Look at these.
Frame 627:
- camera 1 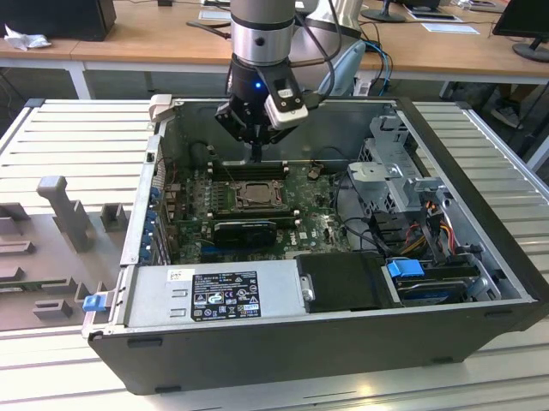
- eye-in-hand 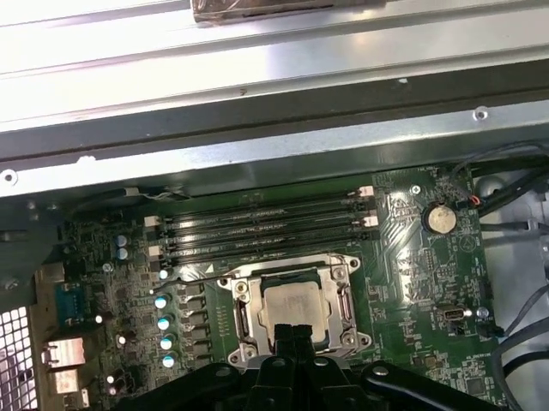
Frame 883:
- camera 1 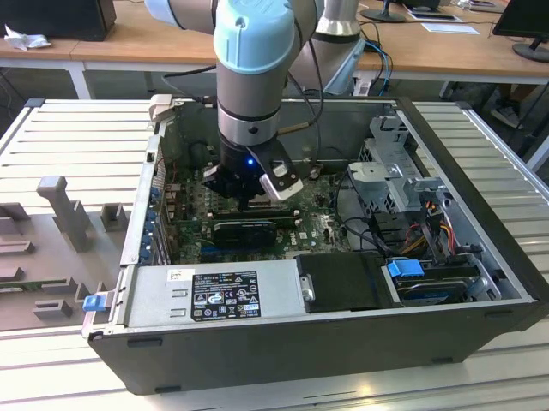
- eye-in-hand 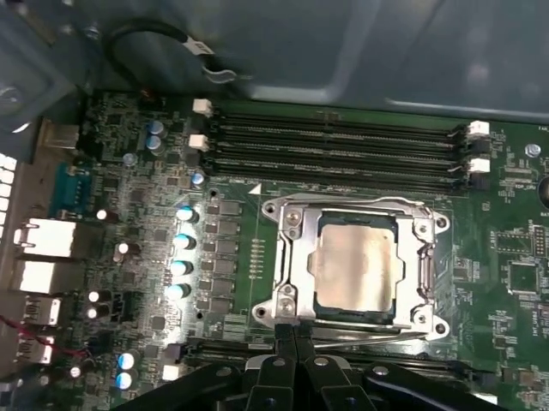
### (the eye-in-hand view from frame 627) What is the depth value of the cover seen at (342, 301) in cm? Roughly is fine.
Roughly 24 cm from the viewpoint.

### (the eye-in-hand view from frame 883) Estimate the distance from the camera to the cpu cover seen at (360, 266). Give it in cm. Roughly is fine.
That's 17 cm.

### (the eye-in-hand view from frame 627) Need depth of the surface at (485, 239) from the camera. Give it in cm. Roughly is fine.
26 cm or so.

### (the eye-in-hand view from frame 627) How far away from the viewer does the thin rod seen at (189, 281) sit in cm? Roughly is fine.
24 cm from the camera.

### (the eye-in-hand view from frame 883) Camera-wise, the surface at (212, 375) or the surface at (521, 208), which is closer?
The surface at (212, 375) is closer.

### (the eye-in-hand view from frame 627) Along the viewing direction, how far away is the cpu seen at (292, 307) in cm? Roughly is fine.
Estimated at 23 cm.

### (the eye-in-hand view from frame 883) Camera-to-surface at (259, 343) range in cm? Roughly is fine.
Depth: 18 cm.

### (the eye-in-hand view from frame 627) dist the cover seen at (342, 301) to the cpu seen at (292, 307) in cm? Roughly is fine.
I get 4 cm.

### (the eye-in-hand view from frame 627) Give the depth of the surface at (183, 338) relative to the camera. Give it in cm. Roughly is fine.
Around 24 cm.

